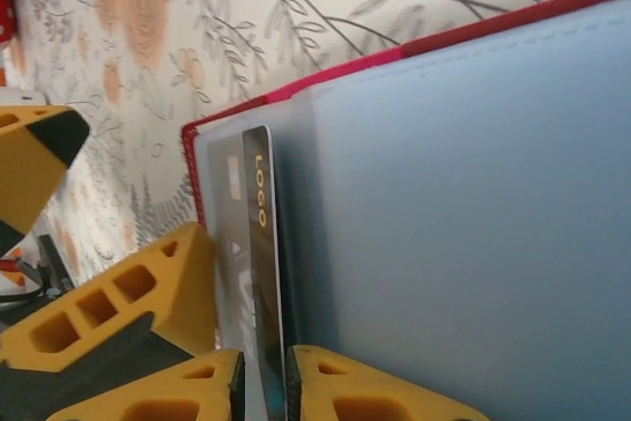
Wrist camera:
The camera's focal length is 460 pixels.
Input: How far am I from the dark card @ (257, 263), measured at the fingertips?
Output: 26 millimeters
